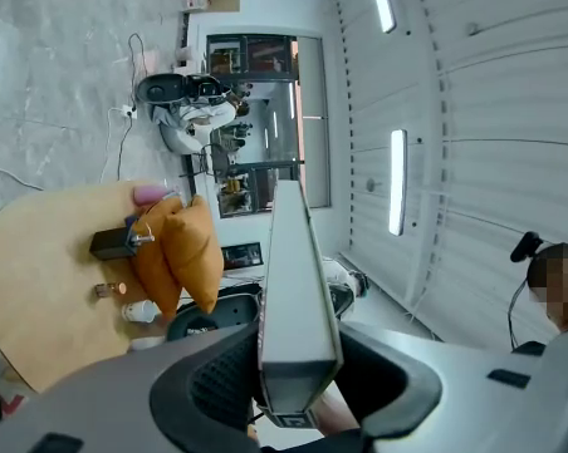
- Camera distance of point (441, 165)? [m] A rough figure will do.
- roughly 1.70 m
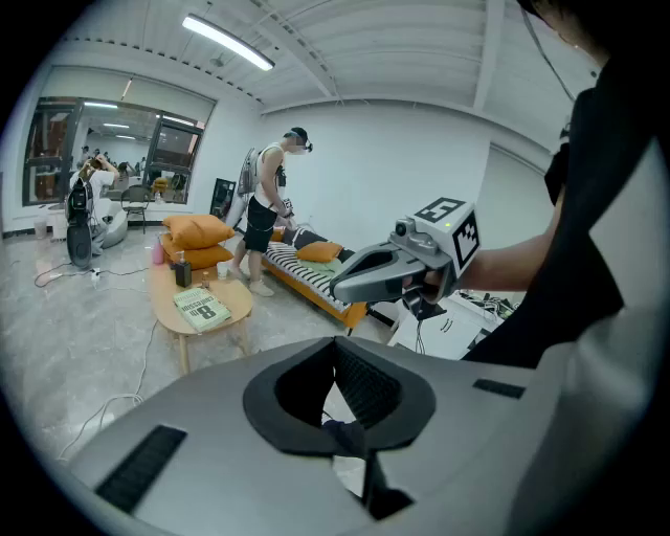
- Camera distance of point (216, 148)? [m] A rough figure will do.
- roughly 2.34 m
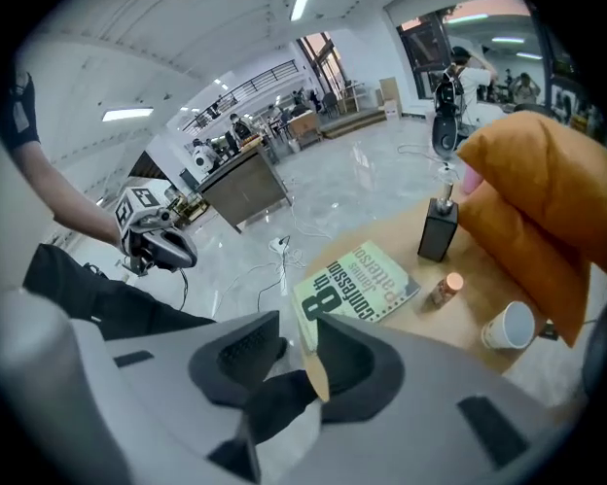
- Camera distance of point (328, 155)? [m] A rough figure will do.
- roughly 2.26 m
